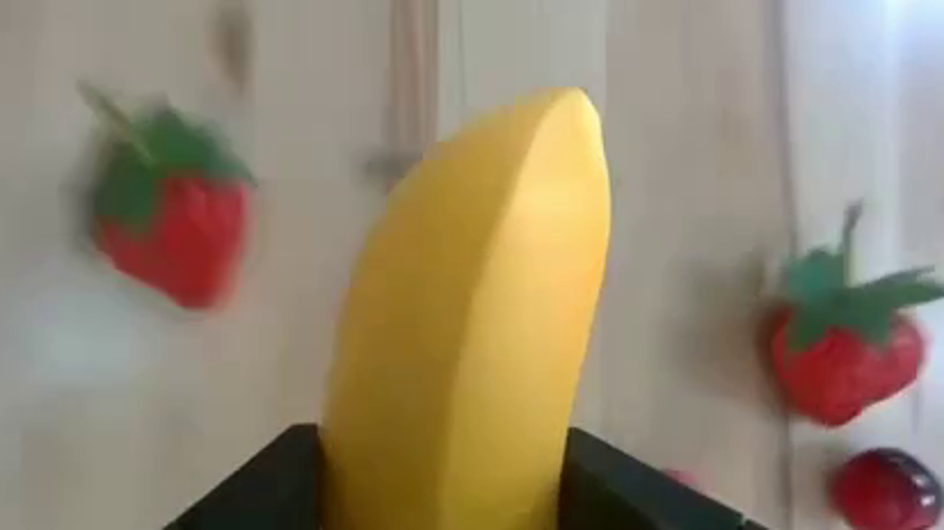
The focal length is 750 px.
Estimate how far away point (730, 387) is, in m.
0.194
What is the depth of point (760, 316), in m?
0.196
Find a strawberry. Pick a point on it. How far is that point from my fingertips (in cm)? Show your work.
Where the fingertips would meet: at (454, 459), depth ~ 10.9 cm
Strawberry: at (846, 343), depth ~ 17.0 cm
Ahead = object depth - fingertip depth = 17.0 - 10.9 = 6.1 cm
Right of the fingertips ~ 9.6 cm
Down from the fingertips ~ -1.6 cm
Straight-line distance = sqrt(ahead**2 + right**2 + down**2) = sqrt(6.1**2 + 9.6**2 + (-1.6)**2) = 11.5 cm
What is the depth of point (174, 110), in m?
0.169
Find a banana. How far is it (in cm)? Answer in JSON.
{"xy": [481, 268], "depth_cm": 8.1}
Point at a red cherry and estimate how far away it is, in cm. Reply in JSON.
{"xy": [885, 490], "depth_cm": 18.4}
